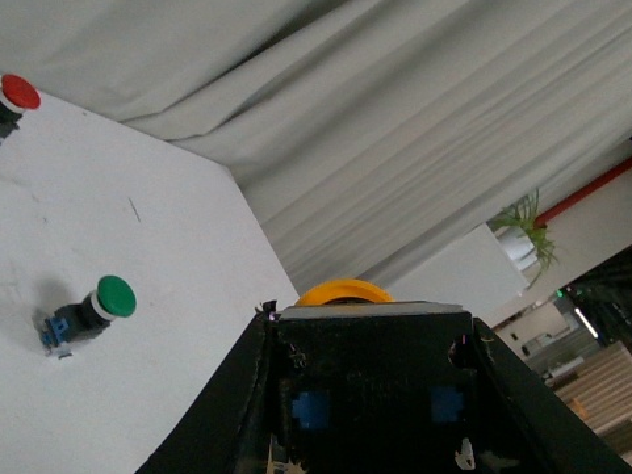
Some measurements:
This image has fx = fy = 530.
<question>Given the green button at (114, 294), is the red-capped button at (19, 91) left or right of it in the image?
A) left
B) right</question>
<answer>A</answer>
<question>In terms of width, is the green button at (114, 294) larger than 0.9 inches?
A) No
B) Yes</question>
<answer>B</answer>
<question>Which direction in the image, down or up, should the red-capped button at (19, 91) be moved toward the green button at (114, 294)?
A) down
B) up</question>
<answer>A</answer>
